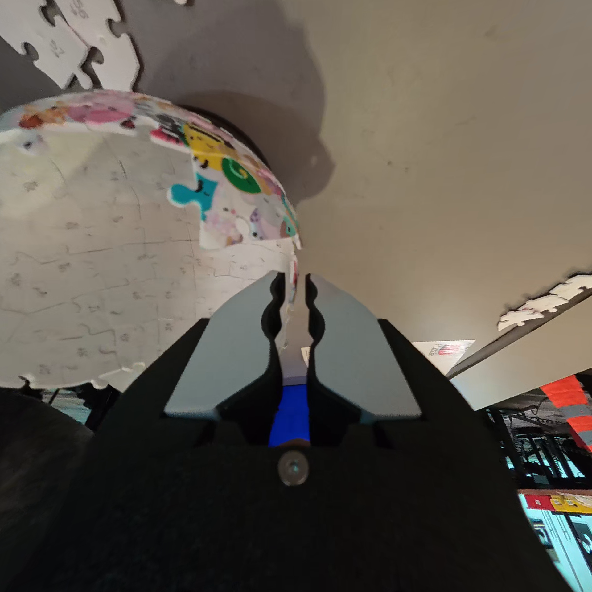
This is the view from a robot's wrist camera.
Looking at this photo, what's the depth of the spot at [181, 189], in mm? Around 63 mm.
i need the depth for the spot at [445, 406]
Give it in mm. The camera is 65 mm from the spot at [445, 406].
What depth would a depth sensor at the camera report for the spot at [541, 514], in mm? It's roughly 4229 mm from the lens.
